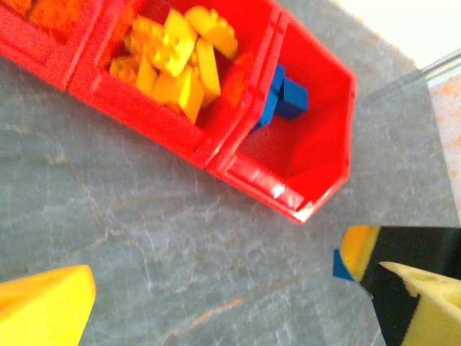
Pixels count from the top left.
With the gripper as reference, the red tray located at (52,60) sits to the left.
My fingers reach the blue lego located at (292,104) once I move 70 millimetres right, 1 millimetre up and 263 millimetres forward.
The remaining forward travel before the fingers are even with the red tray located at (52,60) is 134 millimetres.
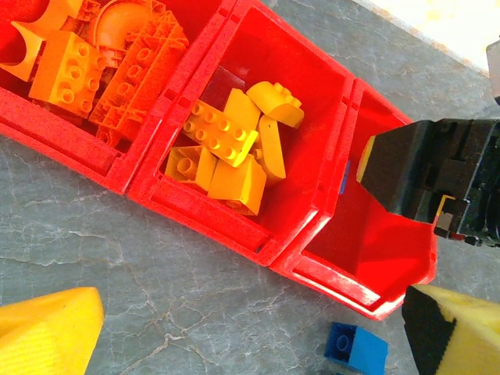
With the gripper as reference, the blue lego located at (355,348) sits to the right.
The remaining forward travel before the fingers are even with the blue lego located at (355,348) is 103 millimetres.
